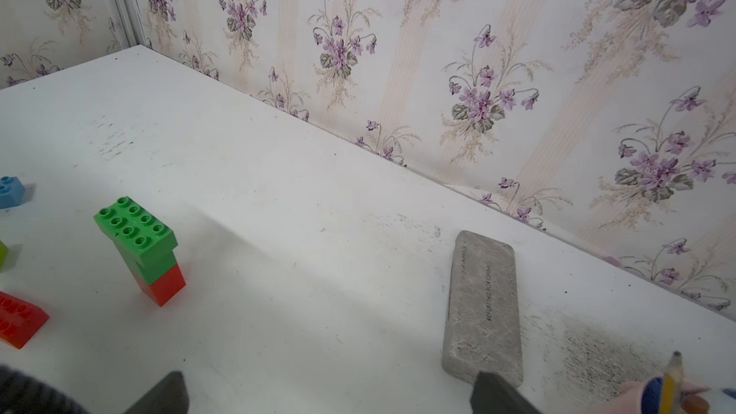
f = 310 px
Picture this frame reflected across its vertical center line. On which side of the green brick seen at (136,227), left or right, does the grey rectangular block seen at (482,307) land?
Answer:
left
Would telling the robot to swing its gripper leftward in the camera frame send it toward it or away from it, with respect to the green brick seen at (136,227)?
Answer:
toward it
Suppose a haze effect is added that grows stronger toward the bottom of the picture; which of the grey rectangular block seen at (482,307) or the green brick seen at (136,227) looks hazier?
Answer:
the grey rectangular block
